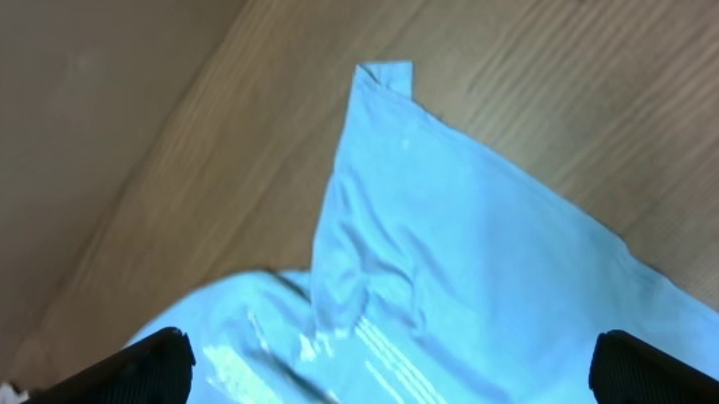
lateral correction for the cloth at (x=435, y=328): right
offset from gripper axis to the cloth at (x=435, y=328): right by 42 mm; down by 226 mm
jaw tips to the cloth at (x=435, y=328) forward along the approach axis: 261 mm
